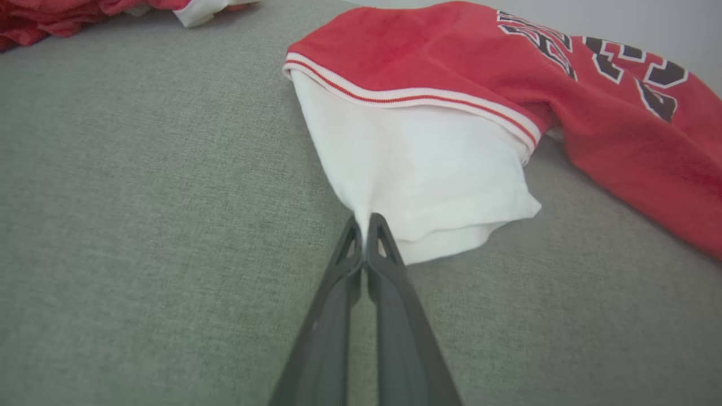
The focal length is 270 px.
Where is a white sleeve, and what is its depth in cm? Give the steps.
Location: (418, 175)
Edge pixels: (320, 158), (535, 213)
Size in pixels = √((535 - 320)² + (213 - 158)²) = 222 px
Actual size ≈ 12.6 cm
Depth = focal length × actual size / size in pixels = 270 × 12.6 / 222 = 15.3 cm
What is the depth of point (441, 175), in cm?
15.2
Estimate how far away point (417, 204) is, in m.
0.144
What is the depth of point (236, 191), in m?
0.141
